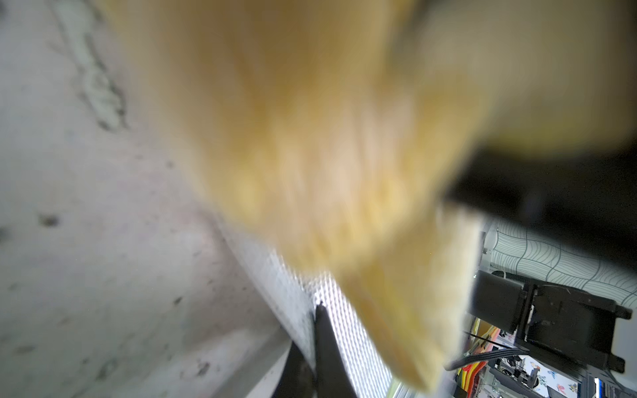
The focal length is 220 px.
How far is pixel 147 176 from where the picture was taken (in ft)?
0.147

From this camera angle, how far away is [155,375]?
53 millimetres

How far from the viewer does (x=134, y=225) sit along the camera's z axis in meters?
0.045

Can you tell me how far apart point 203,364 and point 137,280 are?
0.031 metres

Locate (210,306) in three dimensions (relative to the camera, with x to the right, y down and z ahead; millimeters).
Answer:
(-27, 28, 59)

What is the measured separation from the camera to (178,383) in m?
0.057

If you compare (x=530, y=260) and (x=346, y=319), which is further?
(x=530, y=260)

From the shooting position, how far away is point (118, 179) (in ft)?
0.138

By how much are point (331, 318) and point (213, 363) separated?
55 millimetres

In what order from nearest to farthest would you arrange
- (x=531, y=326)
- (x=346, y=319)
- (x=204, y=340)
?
(x=204, y=340) < (x=346, y=319) < (x=531, y=326)

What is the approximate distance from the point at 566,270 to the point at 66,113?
75.2 centimetres

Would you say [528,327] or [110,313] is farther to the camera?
[528,327]

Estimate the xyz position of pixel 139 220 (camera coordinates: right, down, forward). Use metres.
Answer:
(-0.035, 0.005, 0.045)

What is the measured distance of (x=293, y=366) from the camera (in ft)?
0.214

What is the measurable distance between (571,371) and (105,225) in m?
0.411

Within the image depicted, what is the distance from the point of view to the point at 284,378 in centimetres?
6.2

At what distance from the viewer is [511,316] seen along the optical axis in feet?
0.927
